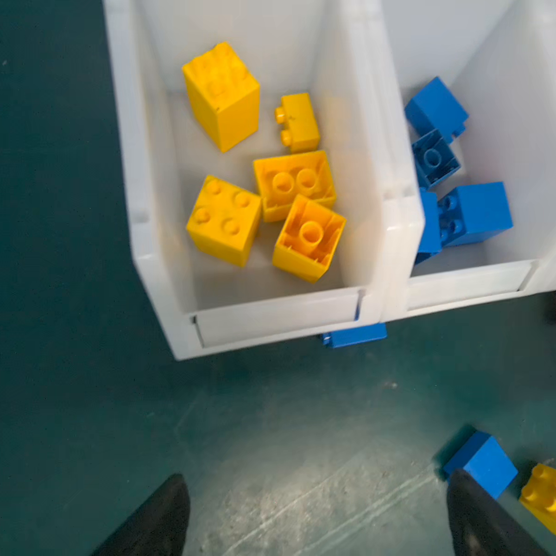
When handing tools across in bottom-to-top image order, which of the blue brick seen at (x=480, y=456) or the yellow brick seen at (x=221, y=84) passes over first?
The blue brick.
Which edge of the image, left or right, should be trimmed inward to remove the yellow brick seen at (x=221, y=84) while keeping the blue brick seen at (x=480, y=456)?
Left.
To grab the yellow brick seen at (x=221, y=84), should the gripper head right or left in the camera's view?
Left.
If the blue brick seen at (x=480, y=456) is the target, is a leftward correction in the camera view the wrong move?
Yes.
